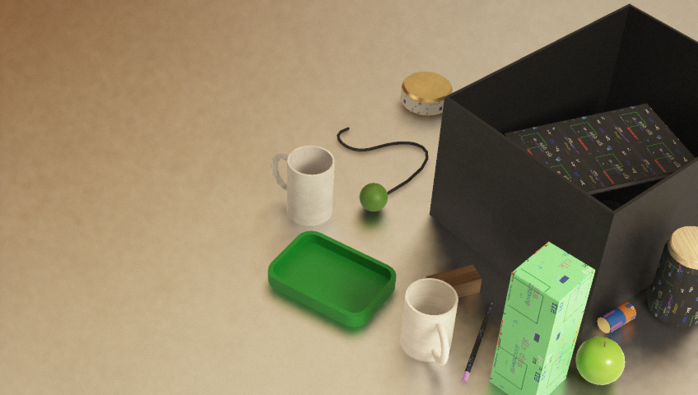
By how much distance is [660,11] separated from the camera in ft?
7.138

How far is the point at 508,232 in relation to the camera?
1588 millimetres

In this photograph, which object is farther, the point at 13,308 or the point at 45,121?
the point at 45,121

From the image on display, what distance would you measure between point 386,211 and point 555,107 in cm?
31.8

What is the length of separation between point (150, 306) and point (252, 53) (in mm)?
613

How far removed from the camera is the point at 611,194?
67.89 inches

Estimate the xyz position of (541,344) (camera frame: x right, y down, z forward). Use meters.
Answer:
(0.231, 0.176, 1.377)

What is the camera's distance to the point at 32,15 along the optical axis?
2065 millimetres

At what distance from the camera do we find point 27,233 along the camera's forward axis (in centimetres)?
164.8

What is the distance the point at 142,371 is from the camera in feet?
4.826

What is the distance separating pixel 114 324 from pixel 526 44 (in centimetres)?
94.7

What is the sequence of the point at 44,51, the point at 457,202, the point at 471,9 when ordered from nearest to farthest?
the point at 457,202 < the point at 44,51 < the point at 471,9

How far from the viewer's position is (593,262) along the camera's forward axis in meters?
1.476

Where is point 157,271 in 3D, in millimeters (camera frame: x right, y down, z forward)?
(-268, 104, 1604)

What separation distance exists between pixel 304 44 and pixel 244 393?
787 millimetres

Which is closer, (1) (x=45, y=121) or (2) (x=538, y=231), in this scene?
(2) (x=538, y=231)

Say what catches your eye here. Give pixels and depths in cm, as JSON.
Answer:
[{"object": "pen", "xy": [476, 344], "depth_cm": 152.3}, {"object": "mug", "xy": [427, 329], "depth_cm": 146.4}]

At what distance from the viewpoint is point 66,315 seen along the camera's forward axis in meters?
1.535
